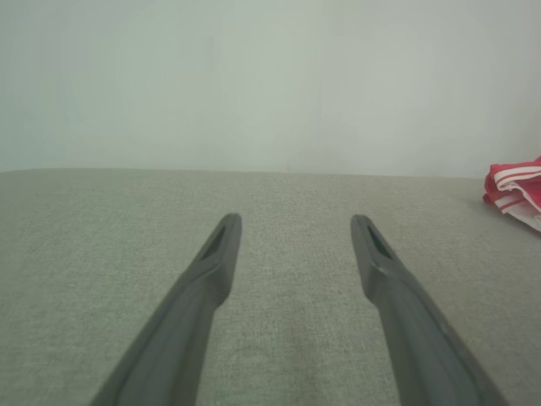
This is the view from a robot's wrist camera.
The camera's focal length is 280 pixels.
- What's the range from the camera to the pale wall at pixel (264,84) (inches)?
- roughly 19.1 inches
- Judging by depth only, is pixel (149,229) nearer to the viewer than pixel (103,119)?
- yes
- does the camera sit more than 30 inches from pixel (482,118)
- no
- From this vantage point, how far off is pixel (365,182) (inches)?
- roughly 14.0 inches
- Tell me if pixel (411,114) is nearer to the camera than 10 inches.
- no
